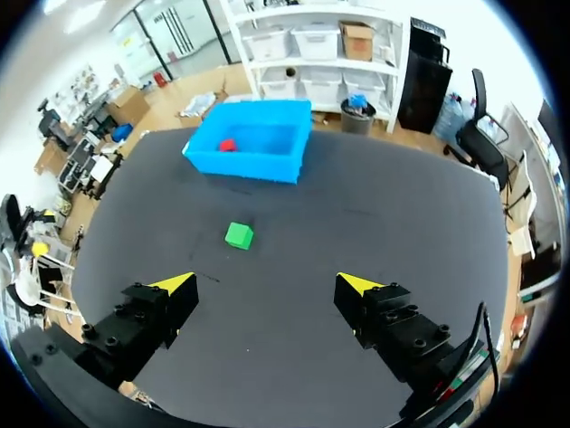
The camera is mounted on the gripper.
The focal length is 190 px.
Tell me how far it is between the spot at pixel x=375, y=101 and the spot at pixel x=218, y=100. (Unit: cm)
Approx. 135.2 centimeters
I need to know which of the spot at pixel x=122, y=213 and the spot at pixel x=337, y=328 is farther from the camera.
The spot at pixel x=122, y=213
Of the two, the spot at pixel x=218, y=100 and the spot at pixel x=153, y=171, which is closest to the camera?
The spot at pixel x=153, y=171
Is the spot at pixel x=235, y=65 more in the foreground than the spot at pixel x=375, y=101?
No
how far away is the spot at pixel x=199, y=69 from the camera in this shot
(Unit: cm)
Approx. 264.6 centimeters
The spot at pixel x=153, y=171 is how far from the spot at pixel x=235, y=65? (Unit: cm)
Approx. 307.9 centimeters
